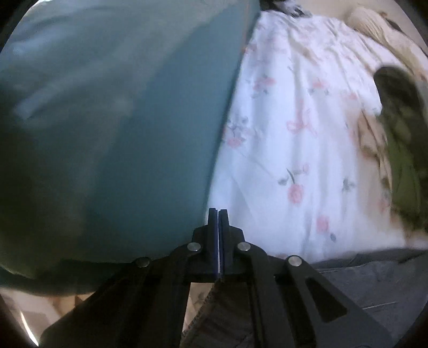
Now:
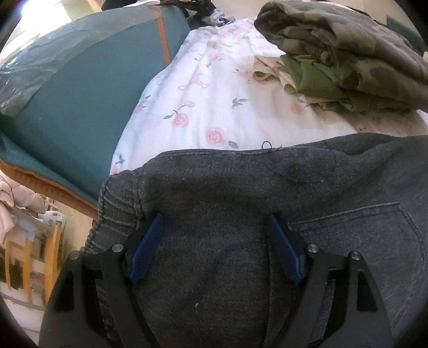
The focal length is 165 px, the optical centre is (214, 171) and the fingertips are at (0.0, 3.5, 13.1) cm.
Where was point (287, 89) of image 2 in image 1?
[383, 182]
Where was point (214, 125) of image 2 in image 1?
[325, 212]
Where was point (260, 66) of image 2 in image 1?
[368, 134]
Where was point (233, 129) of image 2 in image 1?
[337, 222]
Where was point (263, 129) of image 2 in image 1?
[357, 226]
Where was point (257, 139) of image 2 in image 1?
[350, 235]
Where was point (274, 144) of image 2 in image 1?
[358, 242]
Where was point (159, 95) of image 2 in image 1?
[266, 130]
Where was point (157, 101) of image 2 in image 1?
[265, 143]
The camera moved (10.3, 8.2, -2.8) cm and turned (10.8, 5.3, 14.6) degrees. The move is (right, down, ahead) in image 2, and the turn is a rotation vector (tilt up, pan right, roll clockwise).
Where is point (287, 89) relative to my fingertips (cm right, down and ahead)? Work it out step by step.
Match in image 1: (383, 182)
Lens distortion: large, but it mostly cancels out here
With the camera's turn undone = (383, 182) rotated by (-10.8, -5.3, -14.6) degrees = (357, 173)
Shift in y = 173 − 89 = 84 px
Pixels from centre = 173 − 171 = 2 px
Depth = (focal length × move down − pixels from centre × move ahead) / shift = (165 × 8.2 − 2 × (-2.8)) / 84 = (1353 − (-5.6)) / 84 = 1358.6 / 84 = 16.2 cm
Right of the camera ≈ 8.5 cm
Down from the camera ≈ -9.7 cm
From the fingertips = (right, down, depth) − fingertips = (8.5, -9.7, 16.2) − (0.0, 3.5, 13.1) = (8.5, -13.2, 3.1) cm
Between the fingers? no
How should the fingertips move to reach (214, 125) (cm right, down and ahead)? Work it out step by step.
Match in image 1: (325, 212)
Lens distortion: too large to triangulate
Depth ≈ 15.9 cm
Right of the camera ≈ 0.0 cm
Down from the camera ≈ -4.6 cm
From the fingertips = (right, down, depth) − fingertips = (0.0, -4.6, 15.9) − (0.0, 3.5, 13.1) = (0.0, -8.1, 2.8) cm
Between the fingers? no
